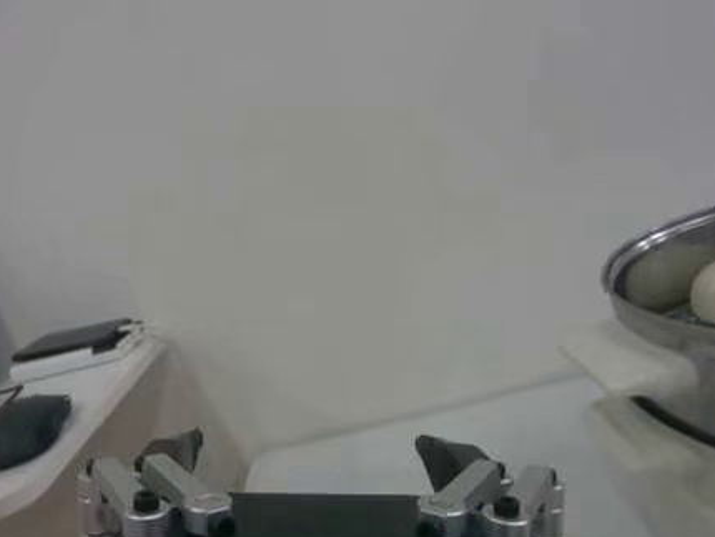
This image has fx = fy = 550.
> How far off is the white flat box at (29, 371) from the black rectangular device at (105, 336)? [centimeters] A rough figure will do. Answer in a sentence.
The white flat box at (29, 371) lies at a distance from the black rectangular device at (105, 336) of about 11 centimetres.
